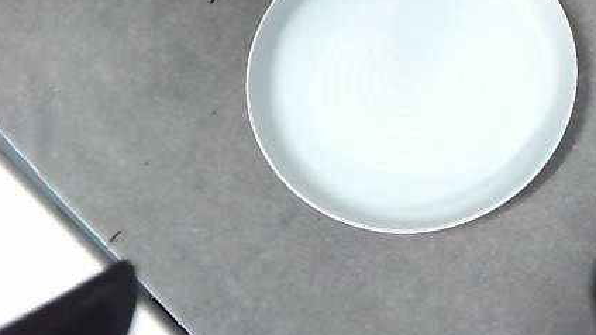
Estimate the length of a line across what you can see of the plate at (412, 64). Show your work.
True span: about 18.4 cm
Edges: (247, 79), (575, 79)
Span in pixels = 575 - 247 = 328 px
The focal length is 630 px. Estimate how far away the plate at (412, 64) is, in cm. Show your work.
Distance from the camera = focal length * true span / span in pixels = 630 * 18.4 / 328 = 35.3 cm
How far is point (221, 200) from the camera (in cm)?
36.9
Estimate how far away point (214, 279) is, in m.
0.36
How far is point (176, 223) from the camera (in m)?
0.37
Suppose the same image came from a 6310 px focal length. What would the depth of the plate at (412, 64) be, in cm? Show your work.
Distance from the camera = focal length * true span / span in pixels = 6310 * 18.4 / 328 = 354.0 cm
